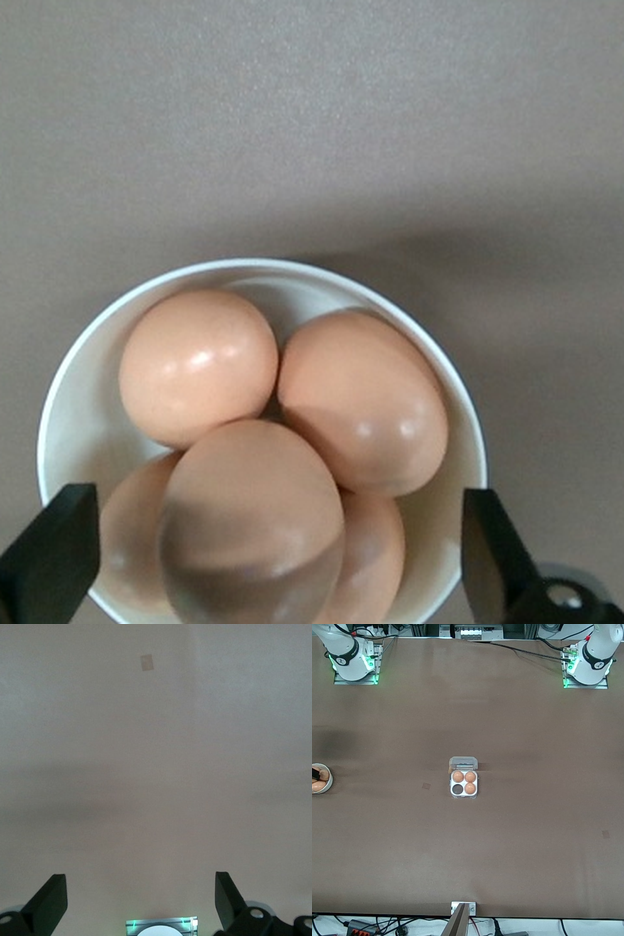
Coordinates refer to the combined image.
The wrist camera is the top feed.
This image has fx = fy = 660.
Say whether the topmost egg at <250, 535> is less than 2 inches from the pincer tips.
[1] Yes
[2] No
[1] Yes

